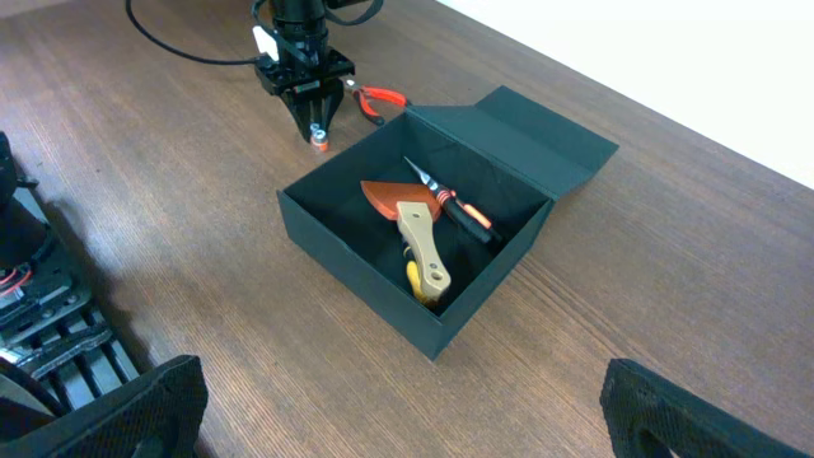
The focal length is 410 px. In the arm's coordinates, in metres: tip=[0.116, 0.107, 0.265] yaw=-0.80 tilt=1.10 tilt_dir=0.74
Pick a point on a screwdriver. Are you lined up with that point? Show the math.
Screwdriver: pixel (462, 211)
Where the gripper would land, going straight down: below the image
Gap right in the image ~ 0.078 m
Gap up in the image ~ 0.258 m
Image right, in the arm's axes = (cos(yaw), sin(yaw)) = (cos(-0.80), sin(-0.80)) = (0.697, -0.717)
Image up, in the arm's axes = (-sin(yaw), cos(yaw)) = (0.717, 0.697)
Move = gap right * image right + gap up * image up = 0.078 * (0.697, -0.717) + 0.258 * (0.717, 0.697) = (0.239, 0.124) m
Goal = tip + move = (0.116, 0.107) + (0.239, 0.124) = (0.355, 0.231) m
Length of the move = sqrt(0.239**2 + 0.124**2) = 0.269 m
Lined up (within 0.02 m)? 0.269 >= 0.02, so no
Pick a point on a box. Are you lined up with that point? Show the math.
Box: pixel (501, 150)
Where the gripper would land, going straight down: below the image
Gap right in the image ~ 0.123 m
Gap up in the image ~ 0.323 m
Image right, in the arm's axes = (cos(yaw), sin(yaw)) = (cos(-0.80), sin(-0.80)) = (0.697, -0.717)
Image up, in the arm's axes = (-sin(yaw), cos(yaw)) = (0.717, 0.697)
Move = gap right * image right + gap up * image up = 0.123 * (0.697, -0.717) + 0.323 * (0.717, 0.697) = (0.317, 0.137) m
Goal = tip + move = (0.116, 0.107) + (0.317, 0.137) = (0.433, 0.244) m
Length of the move = sqrt(0.317**2 + 0.137**2) = 0.345 m
Lined up (within 0.02 m)? 0.345 >= 0.02, so no
